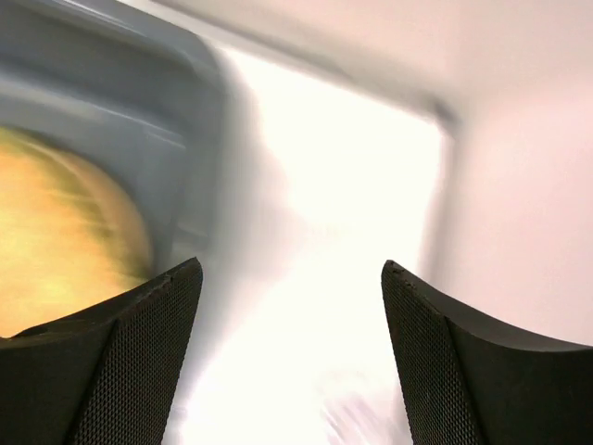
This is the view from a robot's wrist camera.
What distance is there between the orange plate at pixel (x=65, y=231) and the bin wall at pixel (x=111, y=102)? Use centimetres. -> 12.5
What distance is there between pixel (x=463, y=367) and pixel (x=200, y=81)? Use centimetres. -> 38.2
What distance is there between pixel (x=548, y=311) and pixel (x=557, y=333)? Use centimetres. -> 2.3
What distance is there between pixel (x=474, y=123) and pixel (x=428, y=411)? Use centimetres. -> 50.2
Pixel (x=474, y=123) and the bin wall at pixel (x=111, y=102): which of them is farther from the lens? -> pixel (x=474, y=123)
Determine whether the orange plate at pixel (x=65, y=231) is positioned at a distance of less than 70 centimeters from the camera. -> yep
What distance separates pixel (x=200, y=81) from the camera? Use centimetres. -> 38.0
What's the depth of pixel (x=432, y=146) in this frame? Use centimetres. -> 51.4
